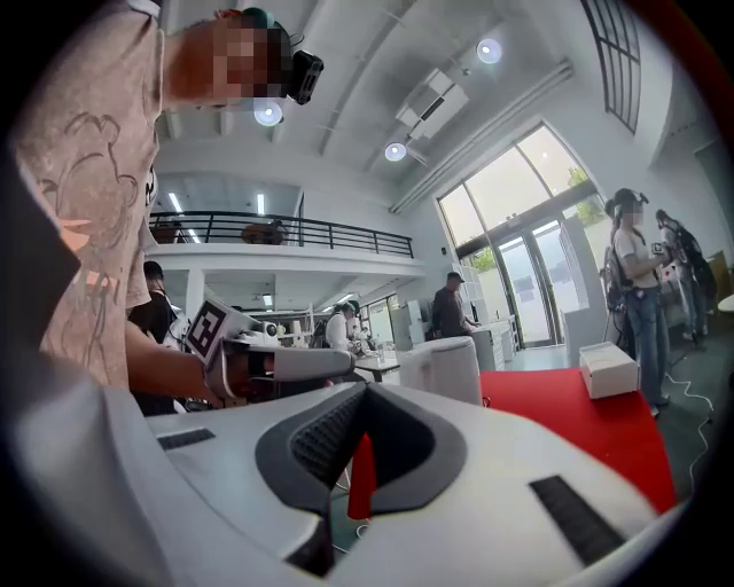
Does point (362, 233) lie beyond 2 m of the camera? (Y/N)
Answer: Y
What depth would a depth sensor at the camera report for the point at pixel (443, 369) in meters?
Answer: 0.30 m
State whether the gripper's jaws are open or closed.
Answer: Nearly closed, with the tips together
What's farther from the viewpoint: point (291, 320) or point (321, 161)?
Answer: point (321, 161)
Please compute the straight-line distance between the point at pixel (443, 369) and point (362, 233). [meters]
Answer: 4.01 m
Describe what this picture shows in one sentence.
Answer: A fisheye view from a gripper shows a bright, high-ceilinged workspace with a balcony, where a person in a patterned T-shirt leans in close on the left and several other people stand around in the background.
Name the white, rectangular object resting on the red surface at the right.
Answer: A white box
